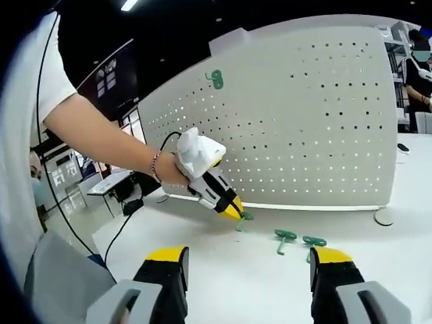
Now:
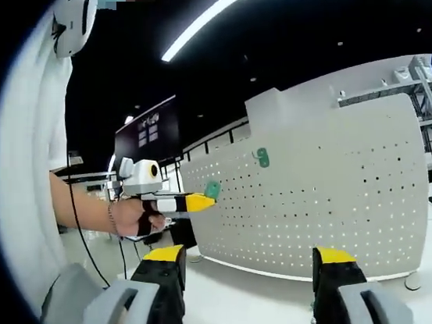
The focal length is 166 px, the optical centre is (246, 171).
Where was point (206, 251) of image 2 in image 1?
[171, 189]
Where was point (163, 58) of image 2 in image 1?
[123, 7]
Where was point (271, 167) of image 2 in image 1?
[226, 89]
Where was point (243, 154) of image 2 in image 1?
[196, 77]
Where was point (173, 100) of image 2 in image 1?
[130, 44]
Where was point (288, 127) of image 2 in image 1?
[243, 48]
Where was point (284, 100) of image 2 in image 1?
[251, 39]
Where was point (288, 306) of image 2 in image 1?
[253, 235]
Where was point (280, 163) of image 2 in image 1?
[235, 83]
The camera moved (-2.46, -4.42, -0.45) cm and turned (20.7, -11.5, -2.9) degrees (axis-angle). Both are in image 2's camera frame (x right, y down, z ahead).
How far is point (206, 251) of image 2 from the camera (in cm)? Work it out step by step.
Same point in image 1: (171, 189)
Lens distortion: too large to triangulate
Depth by eye: about 55.7 cm
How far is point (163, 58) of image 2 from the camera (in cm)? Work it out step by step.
Same point in image 1: (123, 7)
Lens distortion: too large to triangulate
Depth by eye: about 143.8 cm
